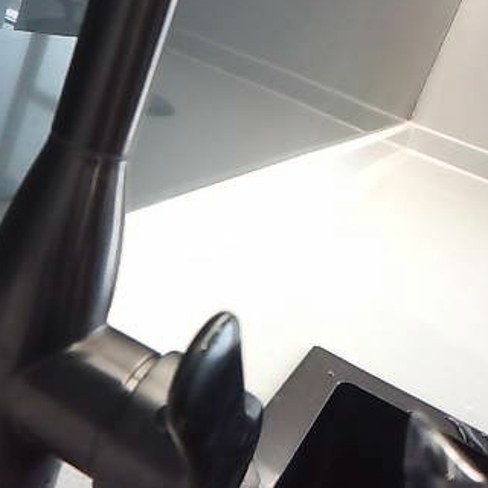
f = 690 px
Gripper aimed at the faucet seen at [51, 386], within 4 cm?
No

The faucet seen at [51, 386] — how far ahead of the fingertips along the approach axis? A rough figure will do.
About 0.07 m

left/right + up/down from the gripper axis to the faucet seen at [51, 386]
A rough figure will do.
Left by 0.03 m, down by 0.07 m

